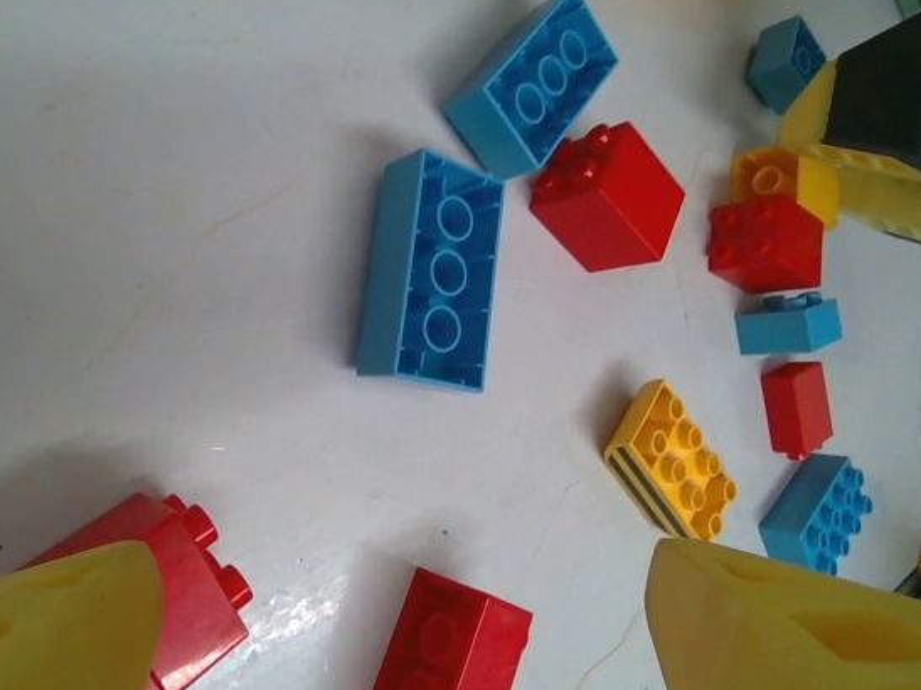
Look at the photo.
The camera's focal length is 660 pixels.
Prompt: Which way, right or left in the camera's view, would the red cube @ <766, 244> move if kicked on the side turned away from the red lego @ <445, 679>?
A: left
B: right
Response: A

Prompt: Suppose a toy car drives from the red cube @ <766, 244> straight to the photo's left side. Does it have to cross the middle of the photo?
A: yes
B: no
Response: A

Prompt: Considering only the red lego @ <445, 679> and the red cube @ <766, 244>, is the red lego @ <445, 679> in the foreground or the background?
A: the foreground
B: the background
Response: A

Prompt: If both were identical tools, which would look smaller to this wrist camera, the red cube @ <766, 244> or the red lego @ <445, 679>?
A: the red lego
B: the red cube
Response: B

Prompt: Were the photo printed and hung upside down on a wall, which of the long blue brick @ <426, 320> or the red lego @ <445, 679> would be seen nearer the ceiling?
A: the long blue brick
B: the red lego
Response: B

